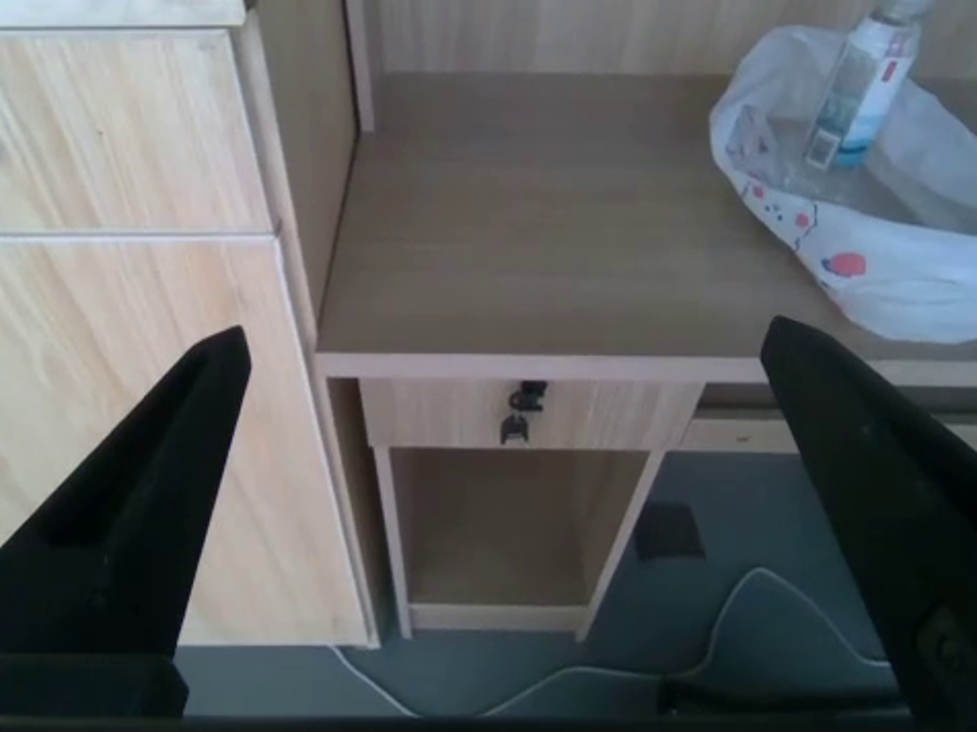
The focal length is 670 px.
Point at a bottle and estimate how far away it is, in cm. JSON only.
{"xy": [881, 50], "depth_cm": 55.1}
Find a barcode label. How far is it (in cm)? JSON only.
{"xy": [821, 153], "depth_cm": 62.2}
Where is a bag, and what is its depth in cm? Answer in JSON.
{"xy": [930, 258], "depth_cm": 49.6}
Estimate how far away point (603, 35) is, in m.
0.781
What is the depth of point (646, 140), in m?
0.727
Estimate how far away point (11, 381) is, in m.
0.553
